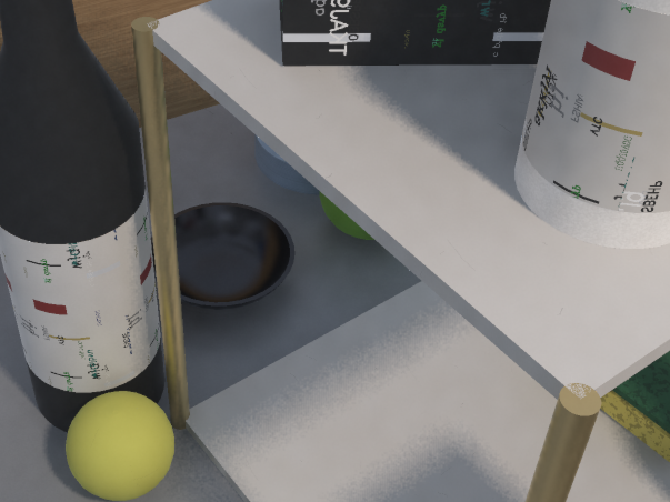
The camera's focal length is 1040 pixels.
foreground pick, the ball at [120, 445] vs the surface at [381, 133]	the surface at [381, 133]
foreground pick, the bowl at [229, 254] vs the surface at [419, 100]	the surface at [419, 100]
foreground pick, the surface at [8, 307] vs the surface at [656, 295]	the surface at [656, 295]
